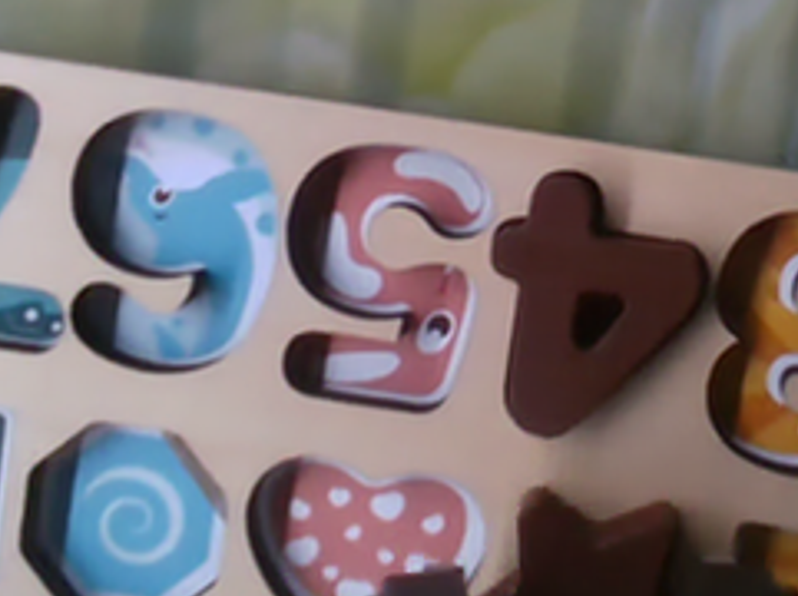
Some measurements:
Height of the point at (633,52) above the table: 0.0cm
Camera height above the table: 27.5cm
